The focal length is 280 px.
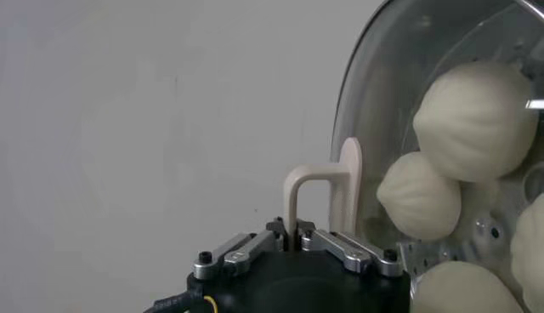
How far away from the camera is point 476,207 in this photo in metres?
0.206

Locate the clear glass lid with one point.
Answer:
(382, 102)

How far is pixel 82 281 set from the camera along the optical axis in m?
0.510

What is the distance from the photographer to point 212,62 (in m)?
0.457

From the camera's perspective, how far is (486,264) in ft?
0.644

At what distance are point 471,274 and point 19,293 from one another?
704 millimetres

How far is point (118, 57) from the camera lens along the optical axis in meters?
0.459

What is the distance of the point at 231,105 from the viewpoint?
469mm

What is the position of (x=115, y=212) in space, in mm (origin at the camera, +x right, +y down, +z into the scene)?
(-284, 94, 494)

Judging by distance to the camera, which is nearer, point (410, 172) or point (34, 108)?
point (410, 172)

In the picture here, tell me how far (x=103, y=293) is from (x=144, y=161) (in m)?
0.262

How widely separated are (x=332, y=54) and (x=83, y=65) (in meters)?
0.415

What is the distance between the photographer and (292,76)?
466mm

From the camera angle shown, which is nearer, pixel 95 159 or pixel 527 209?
pixel 527 209

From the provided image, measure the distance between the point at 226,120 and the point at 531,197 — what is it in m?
0.397

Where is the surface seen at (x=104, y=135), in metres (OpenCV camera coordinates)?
(-0.294, -0.040, 0.477)

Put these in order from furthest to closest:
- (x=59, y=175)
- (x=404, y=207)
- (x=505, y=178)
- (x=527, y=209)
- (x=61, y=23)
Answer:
(x=59, y=175) > (x=61, y=23) > (x=404, y=207) > (x=505, y=178) > (x=527, y=209)

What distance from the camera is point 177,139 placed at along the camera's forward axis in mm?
476
